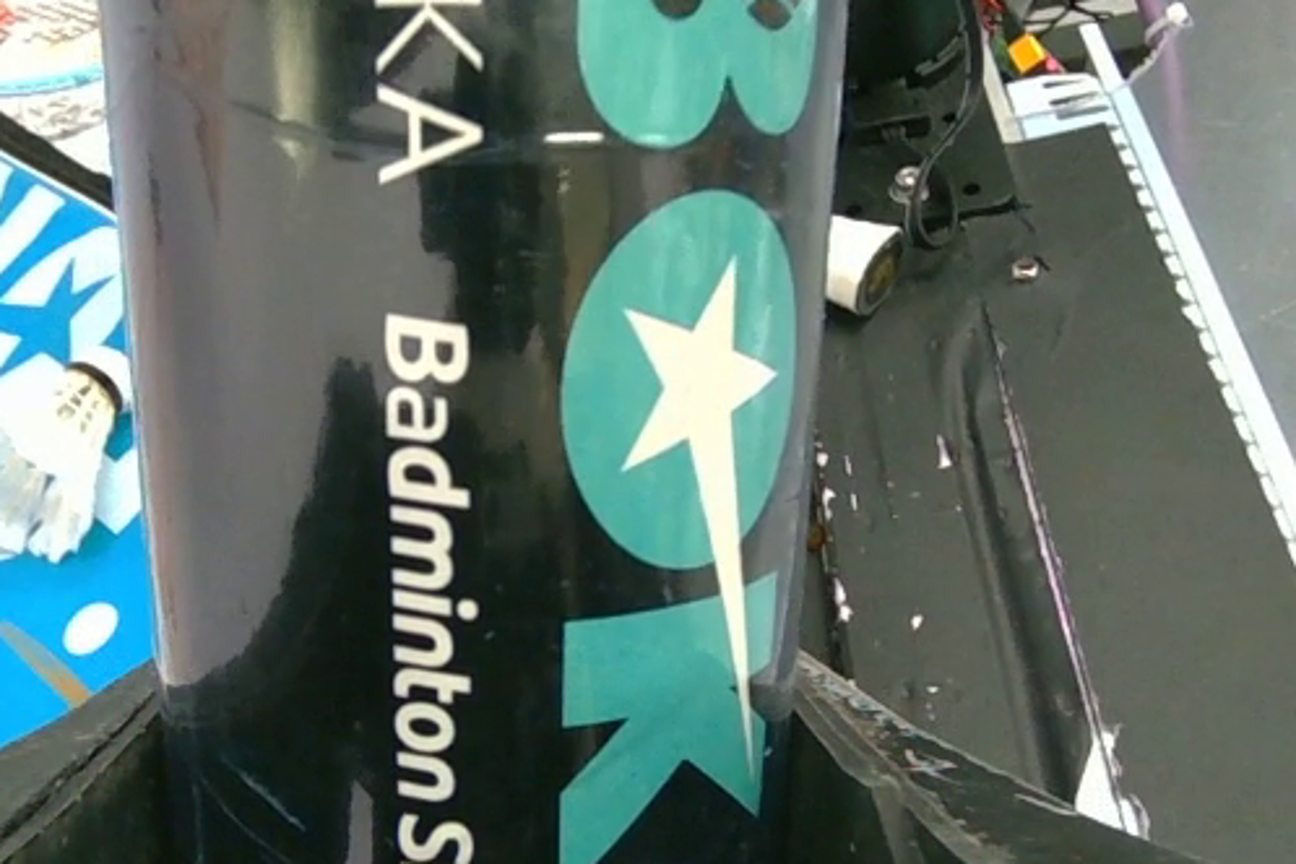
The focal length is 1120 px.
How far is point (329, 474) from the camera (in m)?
0.083
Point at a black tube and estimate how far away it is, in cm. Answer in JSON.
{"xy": [469, 94], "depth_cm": 7.3}
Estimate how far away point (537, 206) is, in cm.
7.6
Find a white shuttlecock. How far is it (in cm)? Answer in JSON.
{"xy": [11, 448], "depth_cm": 40.1}
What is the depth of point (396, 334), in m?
0.078
